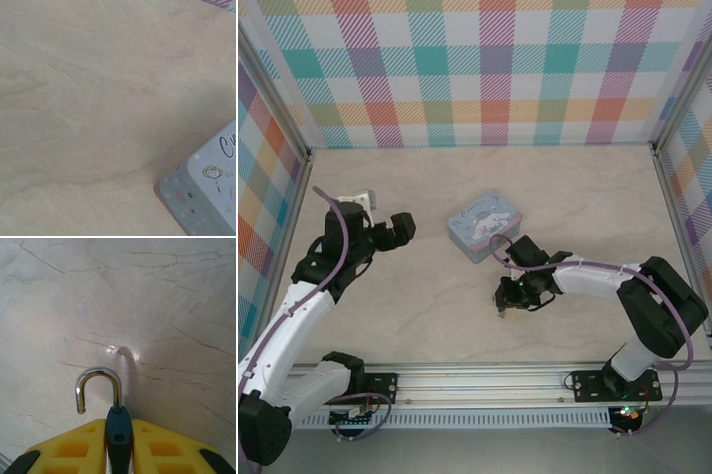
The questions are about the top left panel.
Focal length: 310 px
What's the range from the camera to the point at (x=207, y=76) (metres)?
That's 0.461 metres.
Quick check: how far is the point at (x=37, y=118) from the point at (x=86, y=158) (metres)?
Straight line: 0.068 metres.
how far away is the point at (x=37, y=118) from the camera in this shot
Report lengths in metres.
It's about 0.335 metres away.
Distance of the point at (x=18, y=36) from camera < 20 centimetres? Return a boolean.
false
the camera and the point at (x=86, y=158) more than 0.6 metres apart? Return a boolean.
false
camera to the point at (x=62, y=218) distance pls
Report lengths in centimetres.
Maybe 29.3 centimetres.
